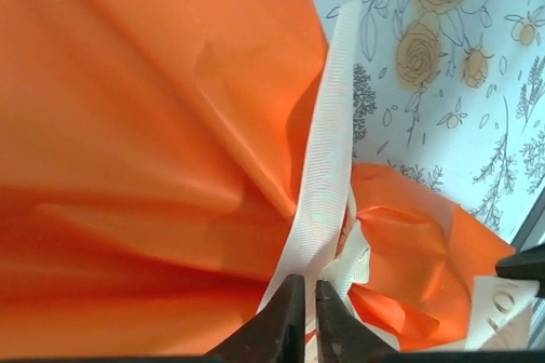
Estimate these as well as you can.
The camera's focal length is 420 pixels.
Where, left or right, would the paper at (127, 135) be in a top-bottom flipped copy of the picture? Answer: left
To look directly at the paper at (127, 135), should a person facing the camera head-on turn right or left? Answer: right
